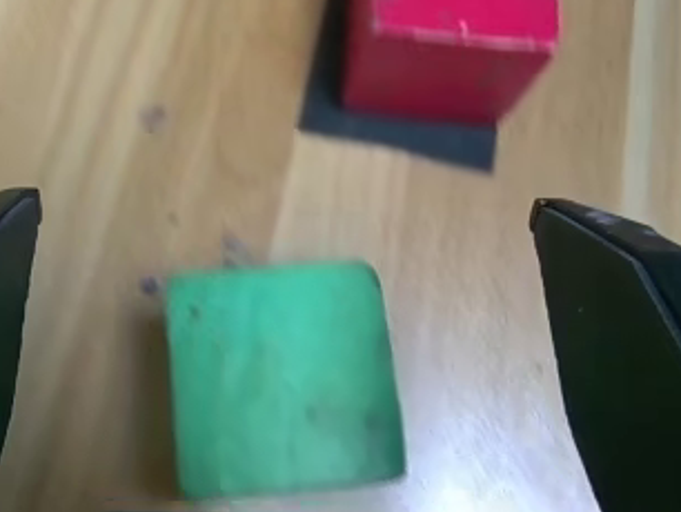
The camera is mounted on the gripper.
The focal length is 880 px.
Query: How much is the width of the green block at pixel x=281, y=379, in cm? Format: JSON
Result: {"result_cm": 3.9}
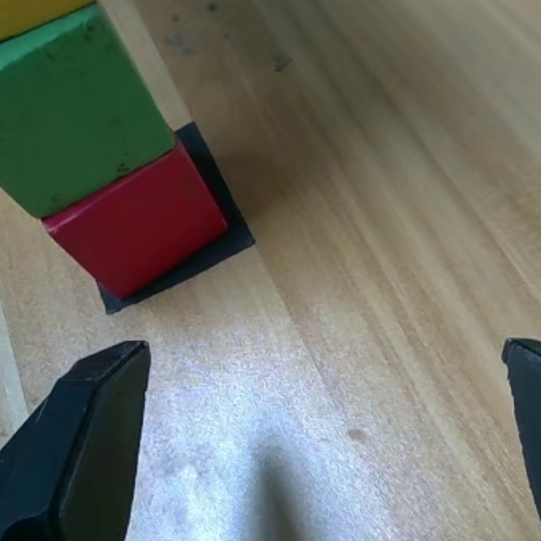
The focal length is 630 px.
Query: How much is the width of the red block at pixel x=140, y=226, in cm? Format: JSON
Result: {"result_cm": 4.0}
